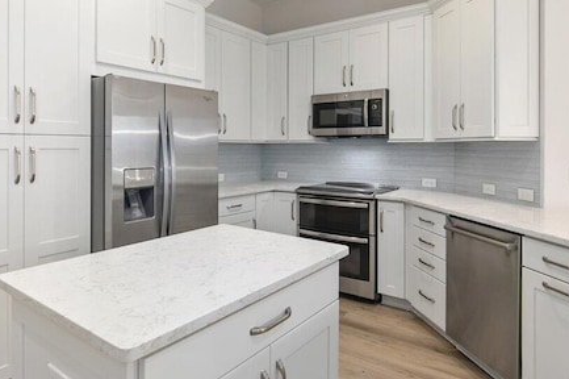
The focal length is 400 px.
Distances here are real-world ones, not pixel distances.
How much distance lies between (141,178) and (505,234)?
2.07 meters

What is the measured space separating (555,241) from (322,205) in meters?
1.96

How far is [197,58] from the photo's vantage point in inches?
121

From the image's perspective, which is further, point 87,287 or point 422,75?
point 422,75

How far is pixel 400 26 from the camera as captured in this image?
11.4 ft

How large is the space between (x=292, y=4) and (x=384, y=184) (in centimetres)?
232

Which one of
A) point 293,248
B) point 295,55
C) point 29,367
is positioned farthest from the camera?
point 295,55

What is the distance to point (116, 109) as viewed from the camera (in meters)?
2.28

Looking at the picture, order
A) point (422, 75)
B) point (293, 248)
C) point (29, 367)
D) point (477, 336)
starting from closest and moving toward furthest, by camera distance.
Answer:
point (29, 367), point (293, 248), point (477, 336), point (422, 75)

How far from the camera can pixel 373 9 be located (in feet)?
13.1

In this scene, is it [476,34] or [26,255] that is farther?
[476,34]

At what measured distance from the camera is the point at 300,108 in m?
4.11

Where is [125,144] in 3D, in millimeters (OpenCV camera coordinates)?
(-953, -274, 2333)

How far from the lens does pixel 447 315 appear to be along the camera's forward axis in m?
2.84

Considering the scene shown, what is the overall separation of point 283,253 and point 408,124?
96.8 inches

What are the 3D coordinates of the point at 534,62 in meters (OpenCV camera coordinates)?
(1.63, -0.84, 2.69)

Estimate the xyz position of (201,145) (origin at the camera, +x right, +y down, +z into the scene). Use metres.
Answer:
(-0.59, -0.32, 2.82)

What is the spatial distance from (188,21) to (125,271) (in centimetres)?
233

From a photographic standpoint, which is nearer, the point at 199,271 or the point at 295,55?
the point at 199,271

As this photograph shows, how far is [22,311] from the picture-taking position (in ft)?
3.64

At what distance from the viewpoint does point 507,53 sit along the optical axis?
2.68 meters

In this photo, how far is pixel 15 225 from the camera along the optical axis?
2058 millimetres

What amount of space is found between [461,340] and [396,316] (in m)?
0.72
